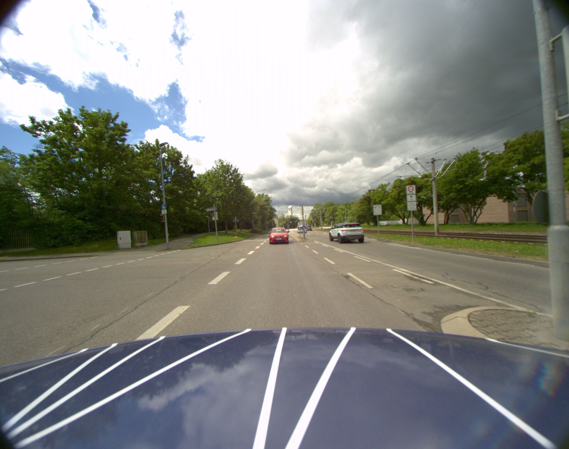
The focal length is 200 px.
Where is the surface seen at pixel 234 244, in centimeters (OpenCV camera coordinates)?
(-503, 200, 2043)

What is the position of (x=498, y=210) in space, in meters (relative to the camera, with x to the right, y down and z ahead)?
(36.94, -2.45, 35.09)

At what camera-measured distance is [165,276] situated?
7348 mm

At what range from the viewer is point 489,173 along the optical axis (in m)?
19.1

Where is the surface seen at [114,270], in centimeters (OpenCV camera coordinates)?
(-751, 202, 892)

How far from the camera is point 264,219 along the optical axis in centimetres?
4835

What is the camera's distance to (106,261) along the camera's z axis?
38.4 feet

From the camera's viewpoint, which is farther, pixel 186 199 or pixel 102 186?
pixel 186 199

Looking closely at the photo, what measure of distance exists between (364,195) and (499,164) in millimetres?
26436

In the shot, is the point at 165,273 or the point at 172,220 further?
the point at 172,220

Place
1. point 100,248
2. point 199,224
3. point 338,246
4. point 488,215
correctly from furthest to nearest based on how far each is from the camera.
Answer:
point 488,215 → point 199,224 → point 100,248 → point 338,246

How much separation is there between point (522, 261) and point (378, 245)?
24.8 ft

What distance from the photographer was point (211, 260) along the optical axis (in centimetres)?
1077

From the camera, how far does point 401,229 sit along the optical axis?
31275 mm

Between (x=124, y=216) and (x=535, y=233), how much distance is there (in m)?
34.6

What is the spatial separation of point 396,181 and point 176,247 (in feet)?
102

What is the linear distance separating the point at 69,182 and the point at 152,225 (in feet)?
24.8

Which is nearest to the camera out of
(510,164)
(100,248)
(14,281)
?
(14,281)

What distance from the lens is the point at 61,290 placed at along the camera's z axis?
6.01m

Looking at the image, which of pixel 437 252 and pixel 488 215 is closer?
pixel 437 252

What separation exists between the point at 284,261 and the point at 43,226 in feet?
64.1

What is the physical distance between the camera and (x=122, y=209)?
1953 centimetres

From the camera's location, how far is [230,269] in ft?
26.8
